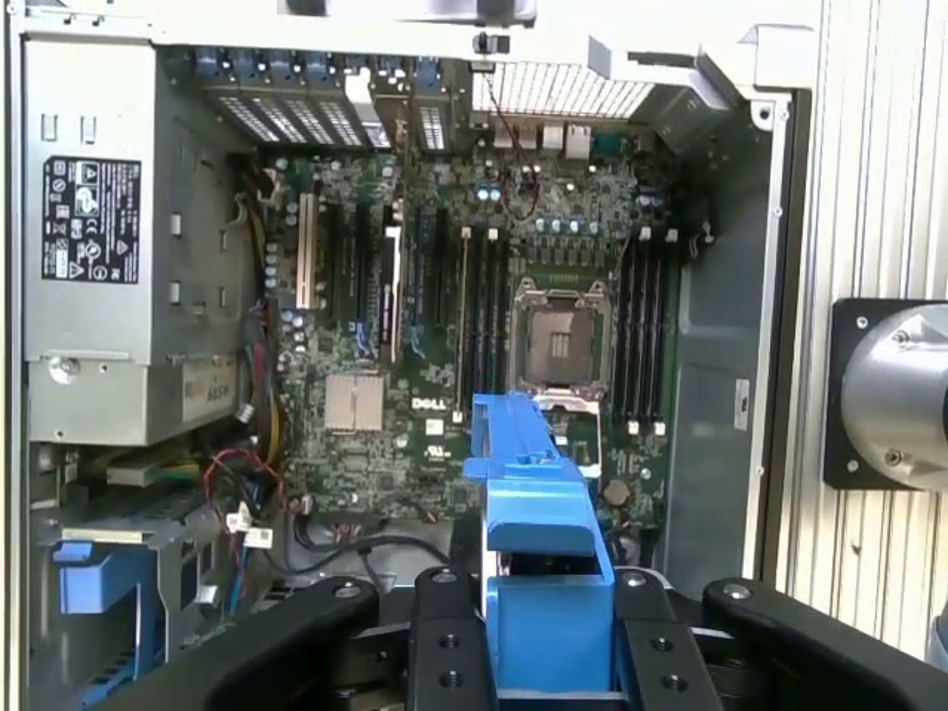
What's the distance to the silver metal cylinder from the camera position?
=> 44.6 cm
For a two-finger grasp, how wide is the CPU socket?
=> 7.7 cm
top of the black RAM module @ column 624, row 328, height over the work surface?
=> 1.6 cm
